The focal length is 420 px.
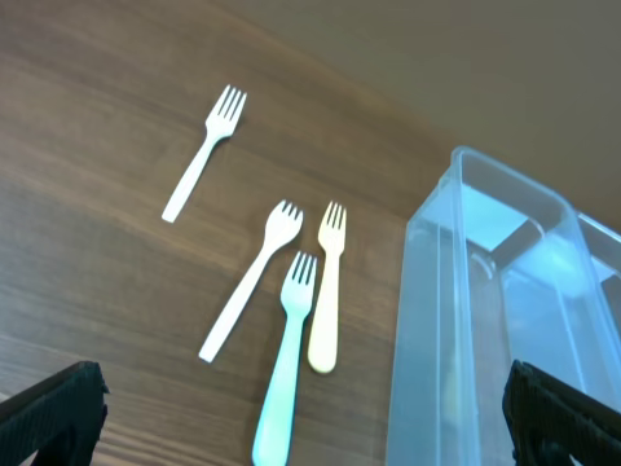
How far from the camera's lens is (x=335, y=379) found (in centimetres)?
30.1

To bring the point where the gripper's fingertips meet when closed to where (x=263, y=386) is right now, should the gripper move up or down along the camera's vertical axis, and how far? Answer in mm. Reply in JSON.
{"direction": "down", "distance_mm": 67}

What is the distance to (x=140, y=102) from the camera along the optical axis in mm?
376

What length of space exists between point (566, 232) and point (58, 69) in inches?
18.70

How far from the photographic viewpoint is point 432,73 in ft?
1.847

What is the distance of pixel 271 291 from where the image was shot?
1.048ft

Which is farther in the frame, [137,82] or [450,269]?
[137,82]

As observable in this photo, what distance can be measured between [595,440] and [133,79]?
0.425 meters

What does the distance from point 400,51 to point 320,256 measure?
0.335 m

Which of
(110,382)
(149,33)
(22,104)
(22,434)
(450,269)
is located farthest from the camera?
(149,33)

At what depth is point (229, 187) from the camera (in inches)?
14.35

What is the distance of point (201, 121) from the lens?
15.67 inches

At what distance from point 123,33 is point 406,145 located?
0.349 m

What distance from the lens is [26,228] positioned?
265 millimetres

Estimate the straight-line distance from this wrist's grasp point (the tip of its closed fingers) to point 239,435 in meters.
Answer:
0.182

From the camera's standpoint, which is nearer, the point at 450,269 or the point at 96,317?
the point at 96,317

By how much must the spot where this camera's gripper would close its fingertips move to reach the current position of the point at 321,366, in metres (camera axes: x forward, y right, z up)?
(0.200, 0.010, -0.060)

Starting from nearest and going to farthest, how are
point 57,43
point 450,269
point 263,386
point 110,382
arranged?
point 110,382 → point 263,386 → point 450,269 → point 57,43

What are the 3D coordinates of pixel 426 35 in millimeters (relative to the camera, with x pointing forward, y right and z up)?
(528, 145, 248)

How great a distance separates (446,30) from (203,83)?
1.013ft

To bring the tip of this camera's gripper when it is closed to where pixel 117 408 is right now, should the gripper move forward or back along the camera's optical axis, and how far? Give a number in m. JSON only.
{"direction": "forward", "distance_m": 0.134}

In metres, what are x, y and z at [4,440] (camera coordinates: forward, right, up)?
(0.065, -0.048, -0.033)

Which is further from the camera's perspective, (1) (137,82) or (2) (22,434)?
(1) (137,82)

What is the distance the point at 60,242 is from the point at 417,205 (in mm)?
351

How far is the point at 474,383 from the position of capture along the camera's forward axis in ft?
0.729

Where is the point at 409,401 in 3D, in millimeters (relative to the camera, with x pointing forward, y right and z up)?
(281, 66, -113)

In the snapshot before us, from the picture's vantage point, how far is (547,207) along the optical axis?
1.293ft
